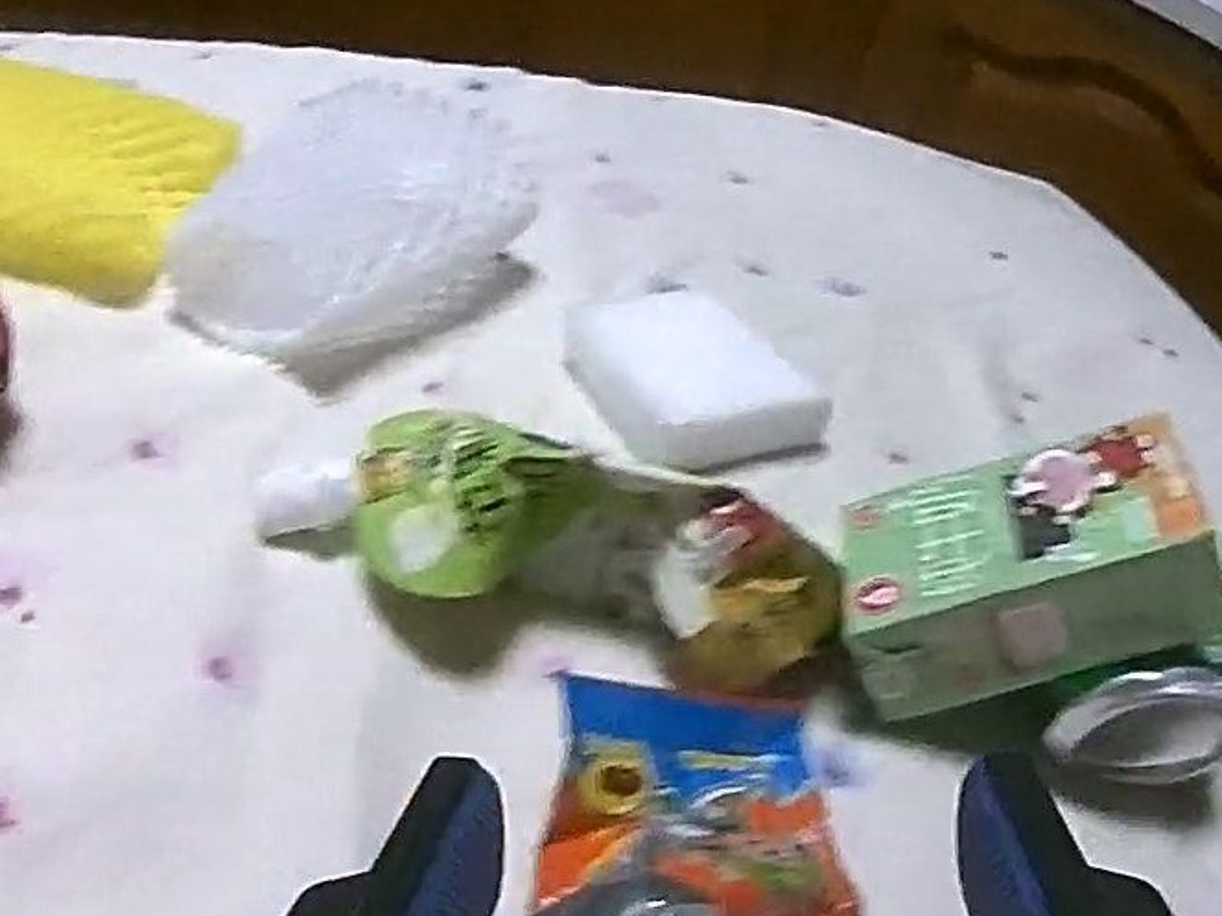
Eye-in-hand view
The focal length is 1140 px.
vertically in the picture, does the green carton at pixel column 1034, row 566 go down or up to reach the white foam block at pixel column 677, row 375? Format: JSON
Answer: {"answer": "up"}
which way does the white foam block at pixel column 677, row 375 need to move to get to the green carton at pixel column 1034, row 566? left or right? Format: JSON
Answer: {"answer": "right"}
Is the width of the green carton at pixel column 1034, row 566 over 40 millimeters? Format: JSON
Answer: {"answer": true}
